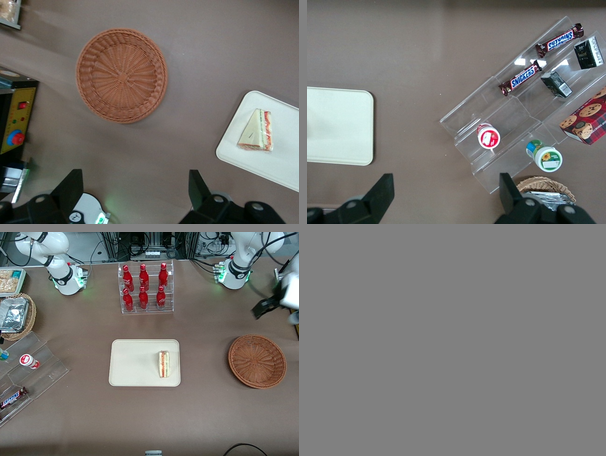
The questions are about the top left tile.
How far do you reckon the point at (x=61, y=46) is from the tray at (x=243, y=149)?
Answer:
724 millimeters
Give an estimate of the distance between the point at (x=31, y=186) and the point at (x=286, y=37).
Answer:
1067 millimeters
Which is the closer of the two, the point at (x=31, y=186) or the point at (x=203, y=30)?
Answer:
The point at (x=203, y=30)
What depth would a depth sensor at the camera report for the tray at (x=243, y=149)?
Answer:
637 millimeters
How far are the point at (x=41, y=52) and the point at (x=20, y=164) from each other?
Answer:
416 millimeters
what is the distance from camera to the point at (x=20, y=164) minus the distance to the point at (x=286, y=37)
Answer:
106 millimeters
